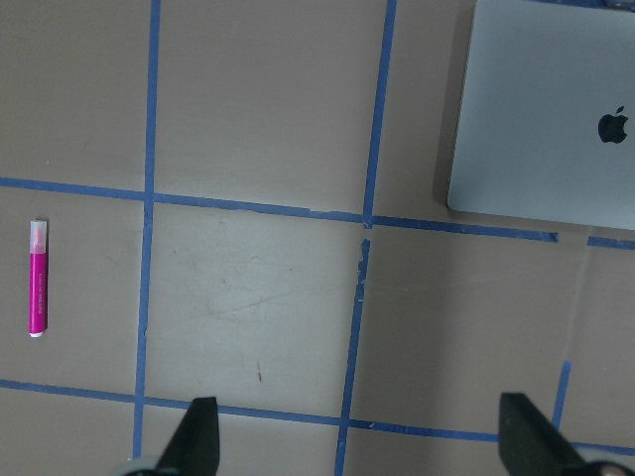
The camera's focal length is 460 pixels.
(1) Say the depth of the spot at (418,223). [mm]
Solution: ~500 mm
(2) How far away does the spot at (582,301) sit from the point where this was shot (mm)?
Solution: ~506 mm
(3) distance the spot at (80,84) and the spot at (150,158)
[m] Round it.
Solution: ~0.11 m
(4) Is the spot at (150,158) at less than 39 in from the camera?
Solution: yes
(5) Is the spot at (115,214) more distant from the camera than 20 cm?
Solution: yes
